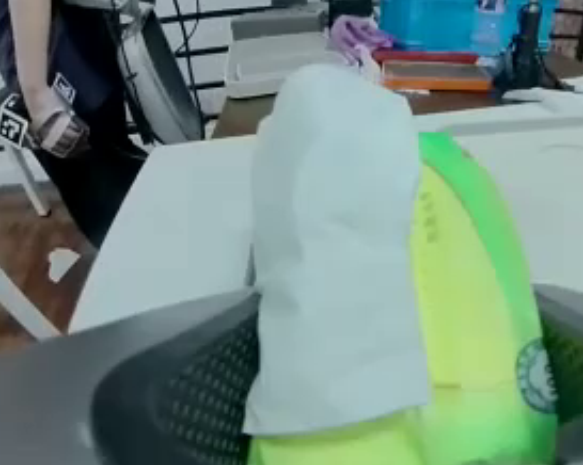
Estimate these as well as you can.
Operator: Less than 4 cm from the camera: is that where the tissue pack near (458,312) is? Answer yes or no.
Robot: No
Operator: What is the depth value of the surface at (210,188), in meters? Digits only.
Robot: 0.323
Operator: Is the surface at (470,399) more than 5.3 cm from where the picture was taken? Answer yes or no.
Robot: Yes
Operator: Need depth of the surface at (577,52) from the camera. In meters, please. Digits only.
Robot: 1.368
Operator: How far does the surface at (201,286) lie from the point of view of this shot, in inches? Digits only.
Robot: 9.6
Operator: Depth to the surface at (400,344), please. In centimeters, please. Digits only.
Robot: 8.4
